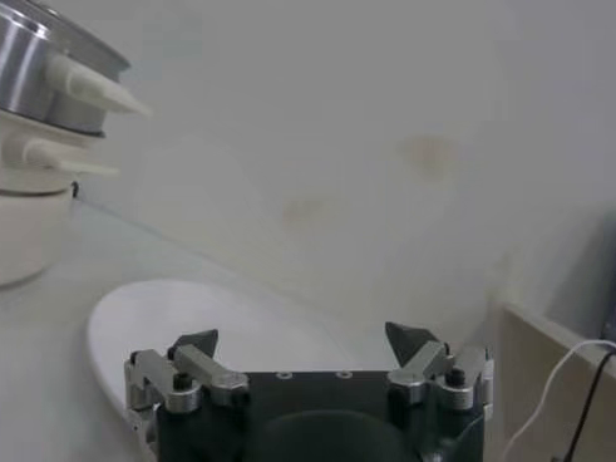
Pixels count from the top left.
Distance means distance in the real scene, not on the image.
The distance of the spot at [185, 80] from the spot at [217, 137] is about 103 mm.
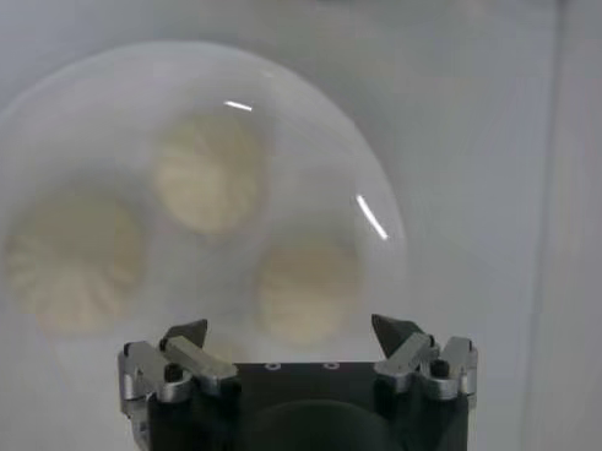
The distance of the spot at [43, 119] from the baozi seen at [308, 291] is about 209 mm.
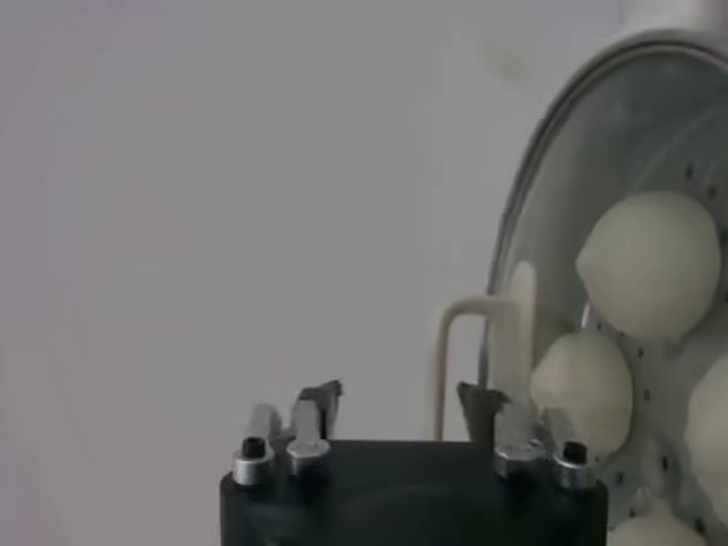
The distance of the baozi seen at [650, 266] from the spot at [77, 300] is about 558 mm.
